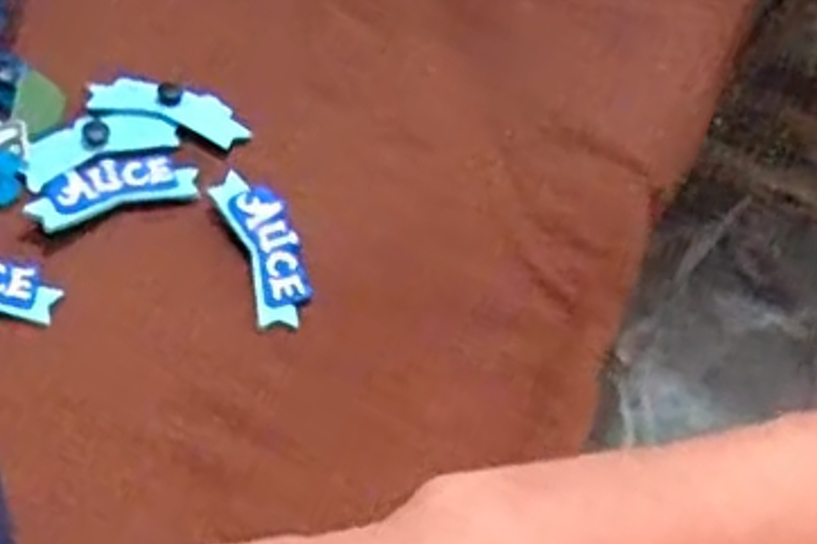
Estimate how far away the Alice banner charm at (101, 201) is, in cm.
46.1
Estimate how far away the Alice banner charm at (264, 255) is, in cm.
45.0
